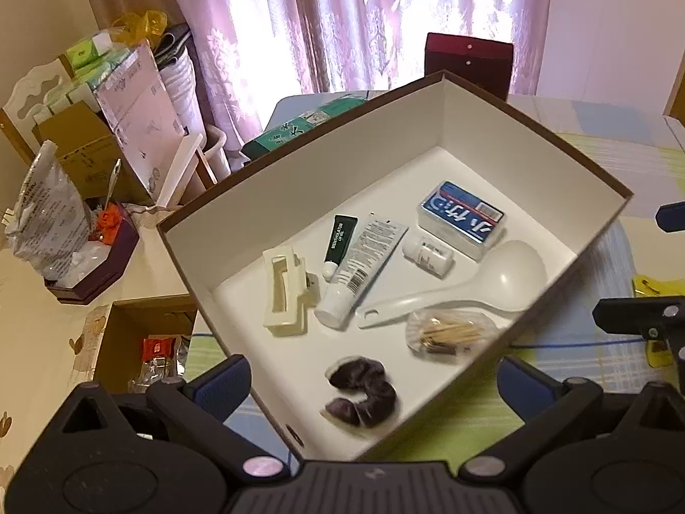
Q: To pick up the white tube at <381, 234>, how wide is it across? Roughly is fine.
A: 3 cm
Q: What's the distance to the white tube at <381, 234> from the camera position? Roughly is fine.
A: 39 cm
Q: For a 1 cm opening, is the small white bottle at <434, 257> narrow enough? Answer yes or no.
A: no
Q: What's the overall length of the small white bottle at <434, 257>? Roughly is fine.
A: 5 cm
Q: The small white bottle at <434, 257> — depth? Roughly is fine.
A: 35 cm
